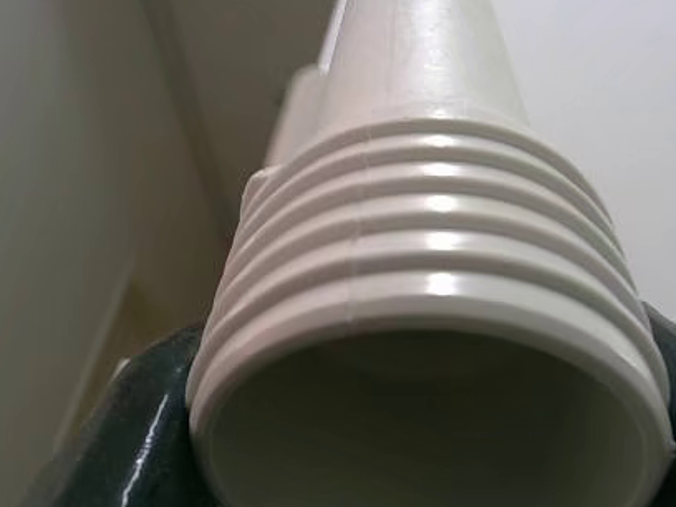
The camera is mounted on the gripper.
Q: What's the depth to the spot at pixel x=371, y=93?
[1] 8.8 cm
[2] 4.3 cm
[3] 1.1 cm
[4] 2.2 cm
A: 1
Q: What's the depth of the spot at pixel x=294, y=237 in this frame?
[1] 6.2 cm
[2] 4.4 cm
[3] 3.1 cm
[4] 8.8 cm
A: 1
Q: Estimate the distance between the camera and the spot at pixel x=375, y=310.
[1] 5.3 cm
[2] 3.0 cm
[3] 0.9 cm
[4] 1.7 cm
A: 1
